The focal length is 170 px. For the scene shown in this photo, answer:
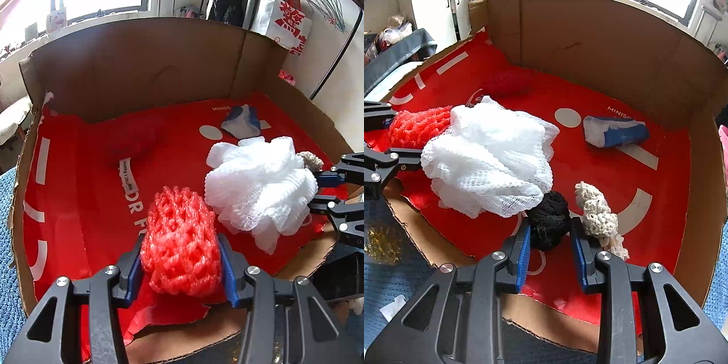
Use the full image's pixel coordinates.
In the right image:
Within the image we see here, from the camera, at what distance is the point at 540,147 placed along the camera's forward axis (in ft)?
0.324

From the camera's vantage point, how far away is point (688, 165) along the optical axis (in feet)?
0.477

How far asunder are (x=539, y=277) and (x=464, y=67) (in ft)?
0.954

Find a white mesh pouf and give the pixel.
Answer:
[490,159]

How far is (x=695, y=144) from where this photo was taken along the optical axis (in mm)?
143

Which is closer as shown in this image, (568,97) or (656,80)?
(656,80)

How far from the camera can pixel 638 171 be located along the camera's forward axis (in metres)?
0.168

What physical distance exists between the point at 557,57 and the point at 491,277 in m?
0.263

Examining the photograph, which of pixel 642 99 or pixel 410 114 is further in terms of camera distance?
pixel 642 99

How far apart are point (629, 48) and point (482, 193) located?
21.5cm

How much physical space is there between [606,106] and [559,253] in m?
0.190

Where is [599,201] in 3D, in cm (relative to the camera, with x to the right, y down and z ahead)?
(3.1, 1.1, 9.7)

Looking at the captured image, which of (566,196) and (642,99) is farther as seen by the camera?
(642,99)

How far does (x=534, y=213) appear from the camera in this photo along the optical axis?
11.6 centimetres

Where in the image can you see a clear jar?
(369, 241)

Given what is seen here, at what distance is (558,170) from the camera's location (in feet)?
0.534

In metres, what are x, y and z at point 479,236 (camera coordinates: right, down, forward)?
(-0.054, 0.044, 0.128)

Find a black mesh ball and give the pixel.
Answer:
[550,218]

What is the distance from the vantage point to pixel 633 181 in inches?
6.42

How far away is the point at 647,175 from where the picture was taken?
0.167 m
